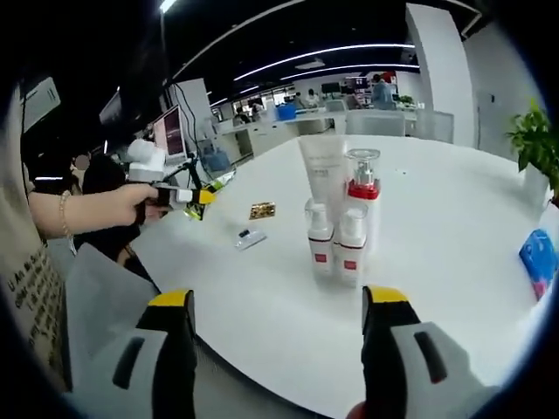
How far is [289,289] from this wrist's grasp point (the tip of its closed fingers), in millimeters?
134

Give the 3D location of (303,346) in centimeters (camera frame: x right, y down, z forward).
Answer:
(3.0, 16.0, 16.8)

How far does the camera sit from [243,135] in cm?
362.4

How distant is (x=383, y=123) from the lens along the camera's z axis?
3.004 feet

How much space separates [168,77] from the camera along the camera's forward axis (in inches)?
15.14

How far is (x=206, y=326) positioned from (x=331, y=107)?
3.706 m

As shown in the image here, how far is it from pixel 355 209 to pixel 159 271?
402mm

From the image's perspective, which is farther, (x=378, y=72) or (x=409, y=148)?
(x=378, y=72)

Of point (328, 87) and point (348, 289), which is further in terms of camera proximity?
point (328, 87)

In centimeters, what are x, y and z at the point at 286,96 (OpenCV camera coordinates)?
(27.1, -343.8, 486.0)

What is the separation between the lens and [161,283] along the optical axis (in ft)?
0.982

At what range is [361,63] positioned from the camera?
3.650 metres

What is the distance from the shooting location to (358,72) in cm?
387.8

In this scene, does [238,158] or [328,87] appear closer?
[238,158]

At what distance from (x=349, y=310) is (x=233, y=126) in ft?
13.222

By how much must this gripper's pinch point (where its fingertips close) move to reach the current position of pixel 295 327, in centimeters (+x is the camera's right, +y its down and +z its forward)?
(1.0, 9.2, 6.5)

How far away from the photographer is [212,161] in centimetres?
338.9

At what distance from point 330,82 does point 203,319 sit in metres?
5.935

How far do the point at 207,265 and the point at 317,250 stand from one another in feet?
0.729

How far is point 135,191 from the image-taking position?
0.224 meters

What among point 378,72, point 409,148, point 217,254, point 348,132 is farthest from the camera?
point 378,72

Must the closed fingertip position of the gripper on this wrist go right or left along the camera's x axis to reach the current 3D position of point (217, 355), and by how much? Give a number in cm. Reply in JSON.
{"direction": "left", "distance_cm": 8.9}

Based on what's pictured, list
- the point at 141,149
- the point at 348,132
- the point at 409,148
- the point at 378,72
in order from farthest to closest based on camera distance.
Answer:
the point at 378,72, the point at 348,132, the point at 409,148, the point at 141,149

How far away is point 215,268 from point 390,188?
44.3 centimetres

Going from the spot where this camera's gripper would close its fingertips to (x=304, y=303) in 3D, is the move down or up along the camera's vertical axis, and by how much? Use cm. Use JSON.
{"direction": "down", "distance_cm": 7.1}

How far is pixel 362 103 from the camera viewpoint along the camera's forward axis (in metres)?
3.489

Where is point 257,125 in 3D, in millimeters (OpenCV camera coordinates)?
(-345, -1387, 2812)
